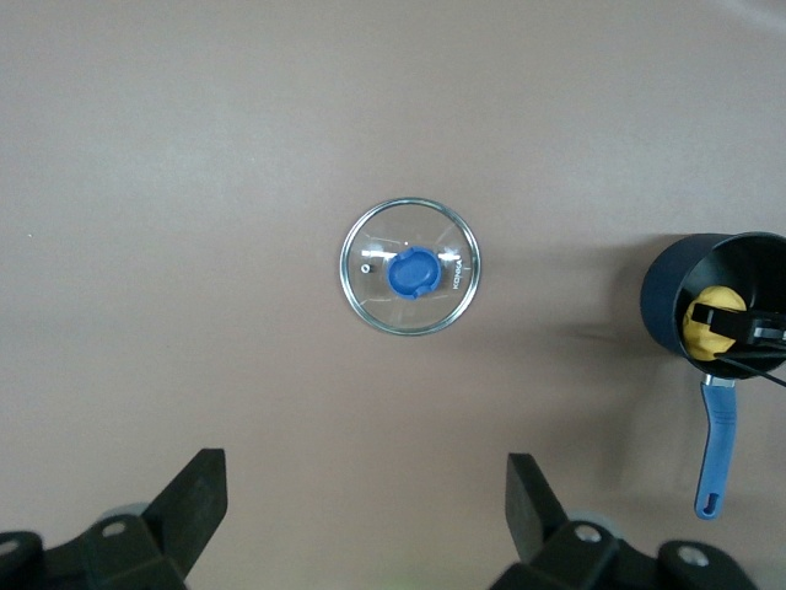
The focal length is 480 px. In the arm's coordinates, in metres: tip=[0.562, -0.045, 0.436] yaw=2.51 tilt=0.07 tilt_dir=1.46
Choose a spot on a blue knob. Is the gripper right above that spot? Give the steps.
Blue knob: at (413, 269)
Spot straight below the gripper: (376, 298)
Offset right in the picture: about 0.043 m
Offset up in the picture: about 0.039 m
Picture right, in the arm's axes = (cos(yaw), sin(yaw)) = (cos(2.51), sin(2.51)) = (-0.807, 0.590)
Picture up, in the arm's axes = (-sin(yaw), cos(yaw)) = (-0.590, -0.807)
Move = offset right * picture right + offset up * picture up = 0.043 * (-0.807, 0.590) + 0.039 * (-0.590, -0.807) = (-0.058, -0.006) m
Target = tip + move = (0.562, -0.045) + (-0.058, -0.006) = (0.504, -0.051) m
Length of the move = sqrt((-0.058)^2 + (-0.006)^2) = 0.058 m
Lined up (within 0.02 m)? 0.058 >= 0.02, so no
